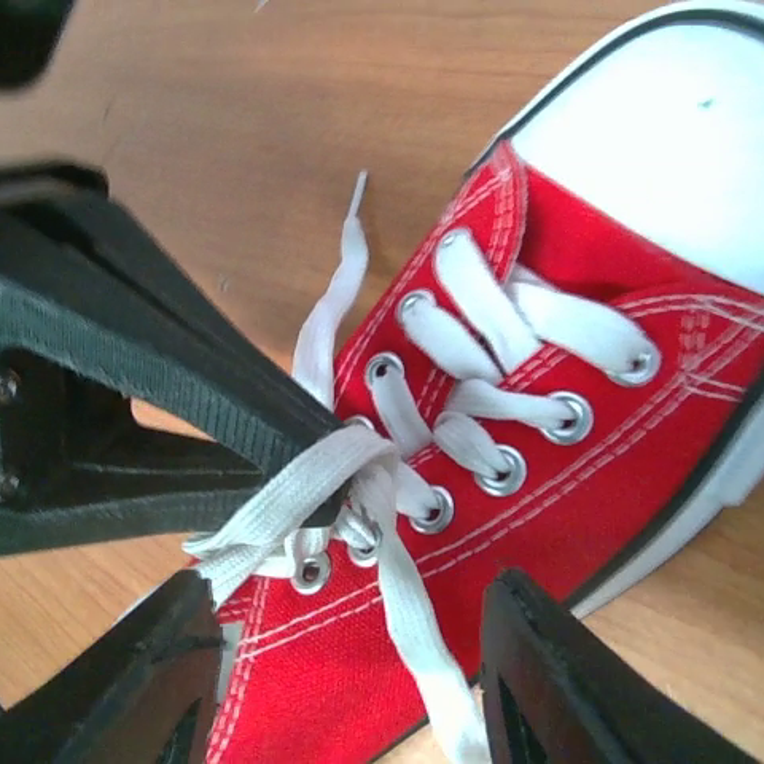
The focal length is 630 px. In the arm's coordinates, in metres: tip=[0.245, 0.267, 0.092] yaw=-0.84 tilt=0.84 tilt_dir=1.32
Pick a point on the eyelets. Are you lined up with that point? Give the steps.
Eyelets: at (502, 471)
Going straight down, the gripper lands at: (424, 587)
Error right in the picture ≈ 0.014 m
Error up in the picture ≈ 0.023 m
Picture right, in the arm's axes = (cos(yaw), sin(yaw)) = (cos(-0.84), sin(-0.84)) = (0.667, -0.745)
Picture up, in the arm's axes = (-sin(yaw), cos(yaw)) = (0.745, 0.667)
Move = error right × picture right + error up × picture up = 0.014 × (0.667, -0.745) + 0.023 × (0.745, 0.667) = (0.026, 0.005) m
Goal = tip + move = (0.245, 0.267) + (0.026, 0.005) = (0.271, 0.272) m
Distance to move = √(0.026² + 0.005²) = 0.026 m
Lined up (within 0.02 m)? 0.026 ≥ 0.02, so no
